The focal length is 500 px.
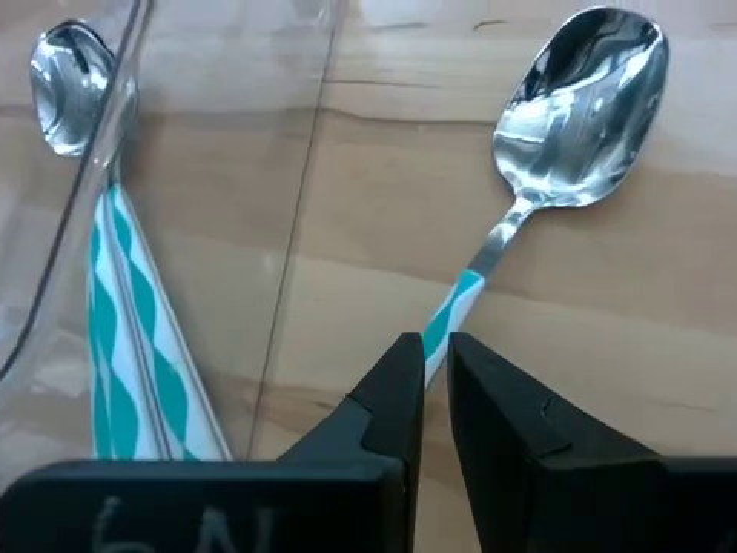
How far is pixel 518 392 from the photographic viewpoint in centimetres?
7.6

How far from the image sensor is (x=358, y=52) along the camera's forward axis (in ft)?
0.628

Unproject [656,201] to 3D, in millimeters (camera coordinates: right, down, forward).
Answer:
(81, -21, 135)

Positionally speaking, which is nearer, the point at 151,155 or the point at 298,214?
the point at 298,214

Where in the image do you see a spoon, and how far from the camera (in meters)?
(582,77), 0.132 meters

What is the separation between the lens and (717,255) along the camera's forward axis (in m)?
0.126

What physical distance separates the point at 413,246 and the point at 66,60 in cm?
16.8

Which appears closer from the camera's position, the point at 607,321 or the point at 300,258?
the point at 607,321

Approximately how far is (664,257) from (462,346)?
0.073 metres

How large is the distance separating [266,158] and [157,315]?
0.229 ft

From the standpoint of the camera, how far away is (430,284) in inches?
6.06

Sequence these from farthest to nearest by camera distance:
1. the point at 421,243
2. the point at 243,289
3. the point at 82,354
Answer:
the point at 82,354, the point at 243,289, the point at 421,243

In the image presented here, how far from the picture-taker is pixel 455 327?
0.137 metres

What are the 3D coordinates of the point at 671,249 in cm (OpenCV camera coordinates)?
(8.2, -0.7, 13.1)

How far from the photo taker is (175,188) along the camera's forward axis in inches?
8.16

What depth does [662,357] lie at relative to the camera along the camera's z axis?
0.124m

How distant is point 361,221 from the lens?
0.170 meters
